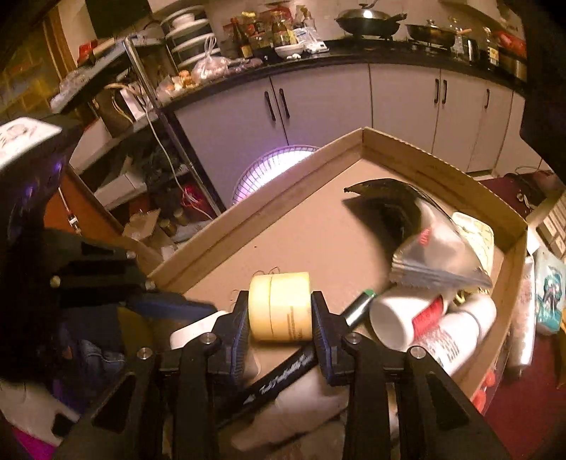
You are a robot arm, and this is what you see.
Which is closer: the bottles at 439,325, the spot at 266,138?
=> bottles at 439,325
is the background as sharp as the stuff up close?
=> it's a little softer, but you can still make out the cabinets and pans.
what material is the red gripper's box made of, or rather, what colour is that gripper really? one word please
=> black
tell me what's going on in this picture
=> a black gripper is holding a pale yellow roll over an open cardboard box of assorted items, with a kitchen counter and cabinets behind it.
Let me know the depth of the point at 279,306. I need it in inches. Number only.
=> 4.3
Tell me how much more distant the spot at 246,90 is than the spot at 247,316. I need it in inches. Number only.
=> 21.1
